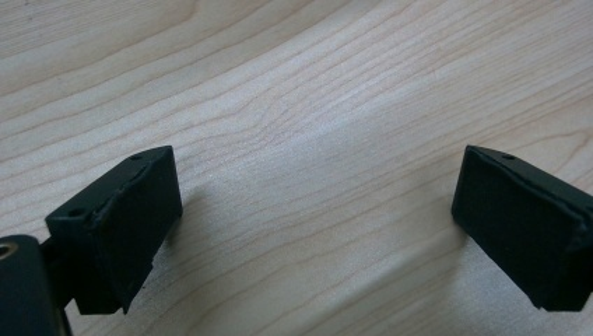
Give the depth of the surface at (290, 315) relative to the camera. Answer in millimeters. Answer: Depth: 92 millimeters.
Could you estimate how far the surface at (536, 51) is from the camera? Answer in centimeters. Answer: Somewhere near 13.3 centimeters.
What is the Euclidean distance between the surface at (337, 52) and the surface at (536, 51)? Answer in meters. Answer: My estimate is 0.088 meters.
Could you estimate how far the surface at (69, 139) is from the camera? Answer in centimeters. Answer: It's roughly 11.2 centimeters from the lens.
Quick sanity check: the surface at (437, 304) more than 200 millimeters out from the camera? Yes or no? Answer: no
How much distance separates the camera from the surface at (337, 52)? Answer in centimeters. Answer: Its depth is about 13.0 centimeters.
